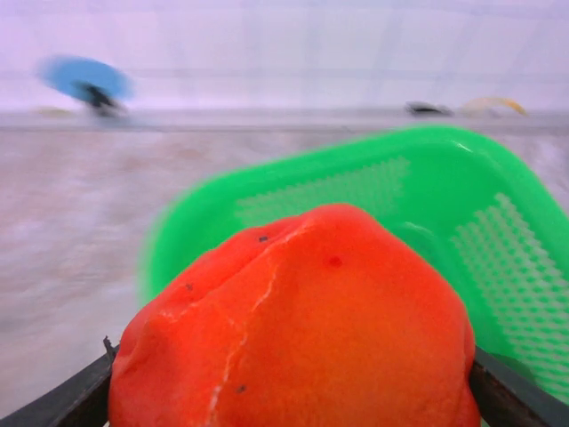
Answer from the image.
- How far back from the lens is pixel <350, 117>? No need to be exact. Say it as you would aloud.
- Four hundred twelve millimetres.
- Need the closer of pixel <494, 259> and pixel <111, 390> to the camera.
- Pixel <111, 390>.
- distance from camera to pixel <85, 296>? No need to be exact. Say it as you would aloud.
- Two hundred ninety-eight millimetres.
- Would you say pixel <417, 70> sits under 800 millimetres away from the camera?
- Yes.
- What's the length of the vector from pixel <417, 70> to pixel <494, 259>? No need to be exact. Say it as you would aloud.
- Two hundred fifteen millimetres.
